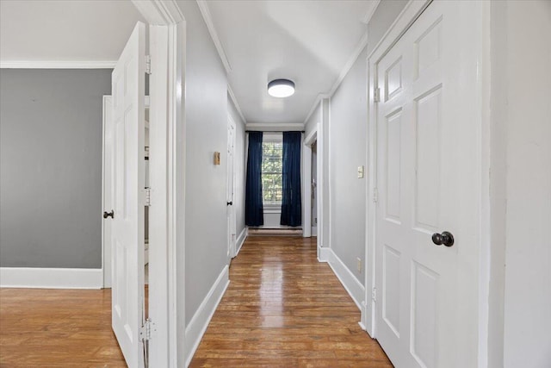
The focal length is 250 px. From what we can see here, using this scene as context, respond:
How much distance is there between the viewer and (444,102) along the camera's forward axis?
108cm

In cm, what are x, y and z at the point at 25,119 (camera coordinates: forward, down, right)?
(278, -71, -275)

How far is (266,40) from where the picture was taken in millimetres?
2232

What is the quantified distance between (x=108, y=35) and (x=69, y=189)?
1.66 m

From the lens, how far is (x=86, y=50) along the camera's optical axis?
99.3 inches

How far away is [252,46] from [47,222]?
114 inches

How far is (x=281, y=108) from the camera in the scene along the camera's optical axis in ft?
13.9

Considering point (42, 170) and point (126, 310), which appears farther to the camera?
point (42, 170)

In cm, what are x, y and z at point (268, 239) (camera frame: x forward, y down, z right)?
(516, 112, -15)

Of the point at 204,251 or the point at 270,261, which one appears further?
the point at 270,261

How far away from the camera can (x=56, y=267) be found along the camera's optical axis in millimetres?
2773

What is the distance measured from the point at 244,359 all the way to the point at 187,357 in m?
0.35

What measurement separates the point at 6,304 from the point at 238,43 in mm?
3225

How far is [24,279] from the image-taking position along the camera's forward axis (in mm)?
2756

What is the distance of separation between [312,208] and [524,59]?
4875 mm

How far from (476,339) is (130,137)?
1825 millimetres

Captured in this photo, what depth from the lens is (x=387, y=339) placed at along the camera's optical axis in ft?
5.26

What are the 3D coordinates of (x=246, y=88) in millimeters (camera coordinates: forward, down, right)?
(3365, -1269, -383)

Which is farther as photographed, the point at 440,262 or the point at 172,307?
the point at 172,307

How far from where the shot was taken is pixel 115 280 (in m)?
1.75

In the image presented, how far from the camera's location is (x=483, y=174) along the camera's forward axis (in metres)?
0.90

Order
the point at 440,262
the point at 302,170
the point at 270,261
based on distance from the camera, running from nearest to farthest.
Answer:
the point at 440,262, the point at 270,261, the point at 302,170

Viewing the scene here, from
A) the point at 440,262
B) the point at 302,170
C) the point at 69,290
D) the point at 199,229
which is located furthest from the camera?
the point at 302,170
